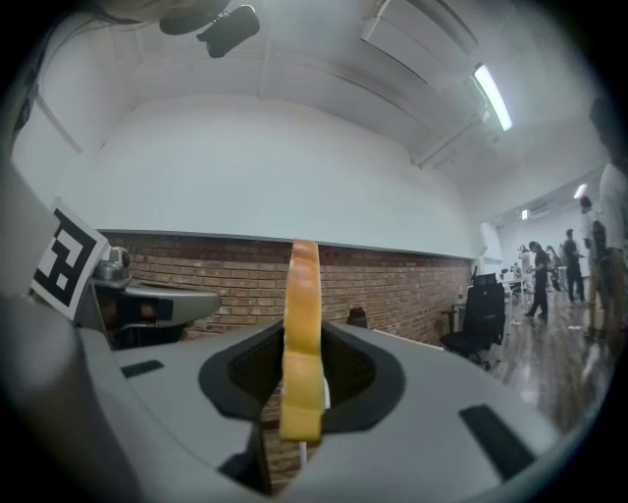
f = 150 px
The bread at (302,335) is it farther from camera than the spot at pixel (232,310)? no
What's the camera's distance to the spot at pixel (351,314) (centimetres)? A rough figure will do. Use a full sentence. Relative to the camera, the spot at pixel (351,314) sits at a depth of 93 centimetres.
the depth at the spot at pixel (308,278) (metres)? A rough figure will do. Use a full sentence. The spot at pixel (308,278) is at a depth of 0.11 metres.
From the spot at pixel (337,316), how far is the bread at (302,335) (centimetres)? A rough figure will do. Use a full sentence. The 3D distance between the spot at pixel (337,316) and the bread at (302,335) comes to 105 centimetres.
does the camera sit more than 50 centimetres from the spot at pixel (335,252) yes
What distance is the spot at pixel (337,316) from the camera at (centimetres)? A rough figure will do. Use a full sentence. The spot at pixel (337,316) has a depth from the camera of 103 centimetres.
